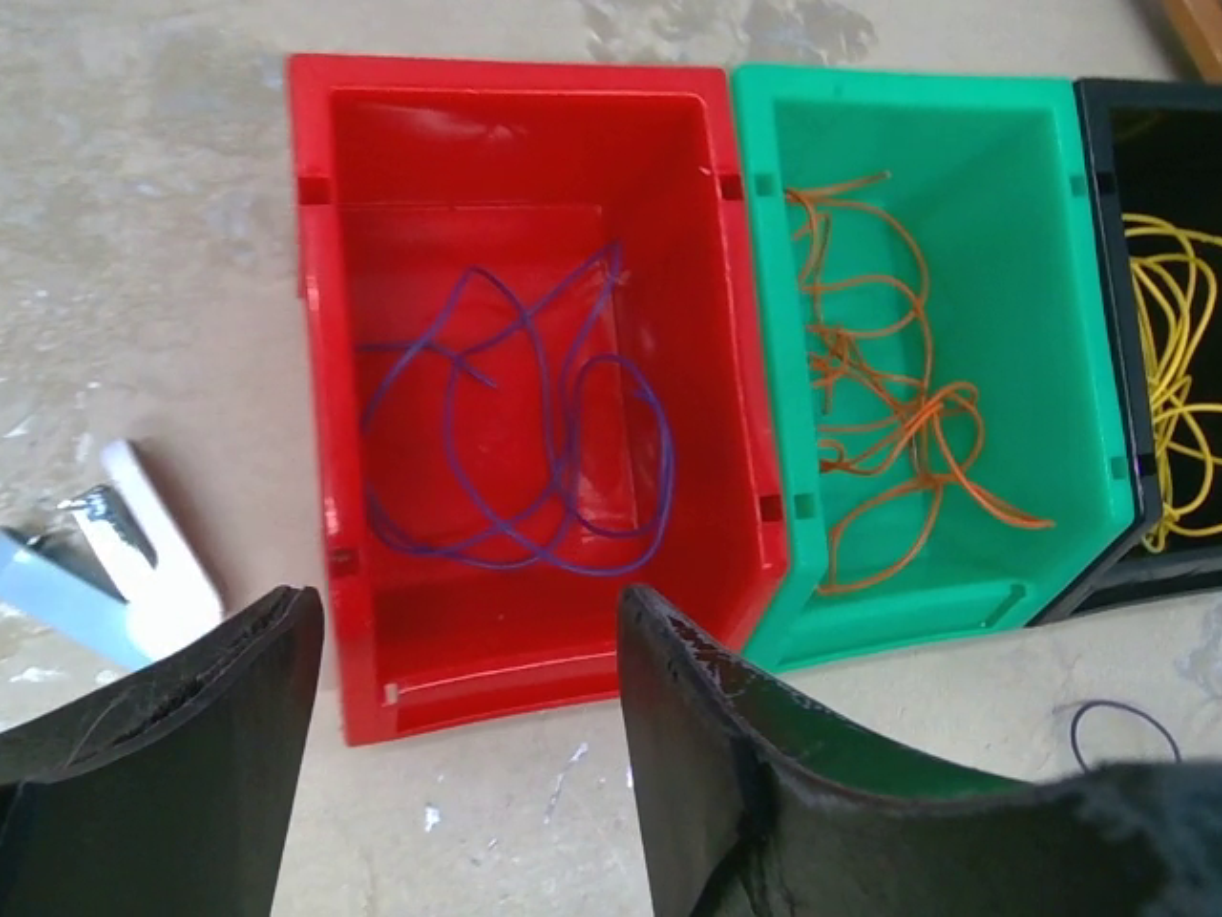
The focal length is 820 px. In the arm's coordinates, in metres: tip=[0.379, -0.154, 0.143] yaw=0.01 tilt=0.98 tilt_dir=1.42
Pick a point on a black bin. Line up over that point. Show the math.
Black bin: at (1196, 148)
Spot straight below the gripper: (389, 588)
Offset right in the image ≈ 0.282 m
Offset up in the image ≈ 0.160 m
Image right, in the arm's axes = (cos(yaw), sin(yaw)) = (cos(0.01), sin(0.01)) = (1.000, 0.010)
Image up, in the arm's axes = (-sin(yaw), cos(yaw)) = (-0.010, 1.000)
Move = offset right × image right + offset up × image up = 0.282 × (1.000, 0.010) + 0.160 × (-0.010, 1.000) = (0.280, 0.163) m
Target = tip + move = (0.379, -0.154) + (0.280, 0.163) = (0.659, 0.009) m
Distance to move = √(0.280² + 0.163²) = 0.324 m
Already lined up (within 0.02 m)? 0.324 ≥ 0.02, so no
